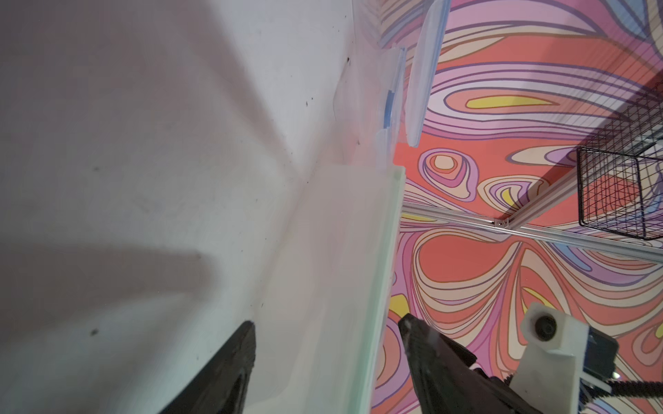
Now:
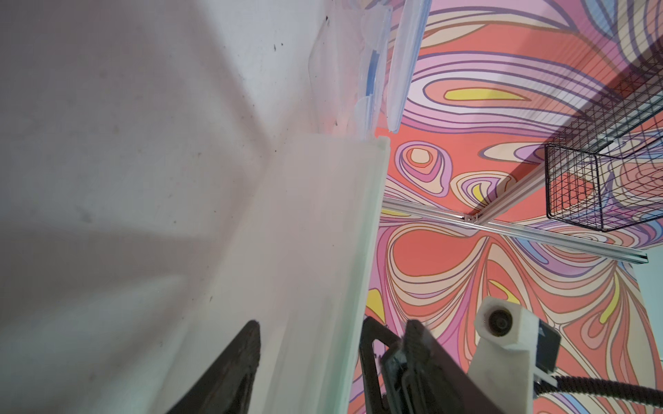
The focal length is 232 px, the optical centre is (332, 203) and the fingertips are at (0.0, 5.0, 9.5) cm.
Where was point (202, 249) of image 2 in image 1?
[257, 269]
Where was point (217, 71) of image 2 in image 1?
[265, 137]
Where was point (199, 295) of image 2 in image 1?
[254, 303]
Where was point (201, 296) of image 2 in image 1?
[255, 304]
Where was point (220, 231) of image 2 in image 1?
[269, 254]
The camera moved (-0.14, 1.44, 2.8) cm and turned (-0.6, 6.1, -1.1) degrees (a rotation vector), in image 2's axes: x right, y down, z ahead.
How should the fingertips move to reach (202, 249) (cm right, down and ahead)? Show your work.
Match in image 1: (257, 269)
Lens distortion: small
Corrected for the turn = (257, 269) rotated by (0.6, -6.1, 1.1) degrees = (228, 267)
Disparity in x = 228 - 202 = 26 px
Pixels from centre = 228 - 332 = -104 px
Depth = (focal length * move right - pixels from centre * move ahead) / disparity = (232 * (-0.14) - (-104) * 2.8) / 26 = (-32.48 - (-291.2)) / 26 = 258.72 / 26 = 10.0 cm
Right of the camera ≈ -5.6 cm
Down from the camera ≈ 1.8 cm
From the fingertips = (right, down, depth) - fingertips = (-5.6, 1.8, 10.0) - (0.0, 5.0, 9.5) = (-5.6, -3.2, 0.5) cm
Would the fingertips close on that exact spot? no
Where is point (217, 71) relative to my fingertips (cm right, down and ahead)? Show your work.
Match in image 1: (265, 137)
Lens distortion: small
Corrected for the turn = (265, 137) rotated by (0.6, -6.1, 1.1) degrees = (238, 130)
Disparity in y = 130 - 71 = 59 px
Pixels from centre = 130 - 203 = -73 px
Depth = (focal length * move down - pixels from centre * move ahead) / disparity = (232 * 1.44 - (-73) * 2.8) / 59 = (334.08 - (-204.4)) / 59 = 538.48 / 59 = 9.1 cm
Right of the camera ≈ -4.6 cm
Down from the camera ≈ -4.9 cm
From the fingertips = (right, down, depth) - fingertips = (-4.6, -4.9, 9.1) - (0.0, 5.0, 9.5) = (-4.6, -9.9, -0.4) cm
Would the fingertips close on that exact spot? no
